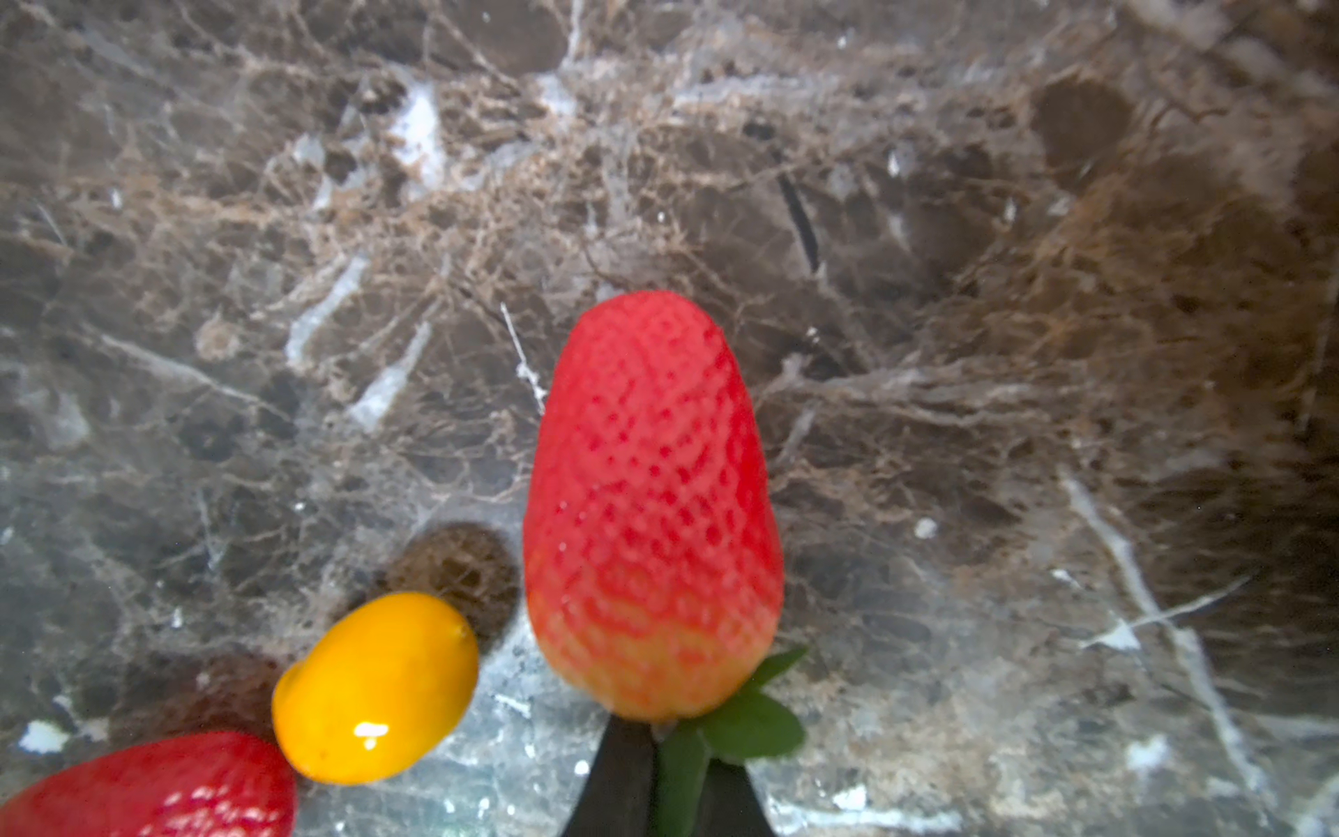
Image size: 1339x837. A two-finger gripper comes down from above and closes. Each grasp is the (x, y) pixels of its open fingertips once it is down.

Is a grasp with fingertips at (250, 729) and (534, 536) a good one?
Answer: No

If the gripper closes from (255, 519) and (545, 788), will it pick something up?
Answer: Yes

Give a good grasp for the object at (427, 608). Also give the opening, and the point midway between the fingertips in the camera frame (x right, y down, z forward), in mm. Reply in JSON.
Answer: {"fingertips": [[320, 557], [482, 755]], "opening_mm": 49, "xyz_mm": [-53, 45, 93]}

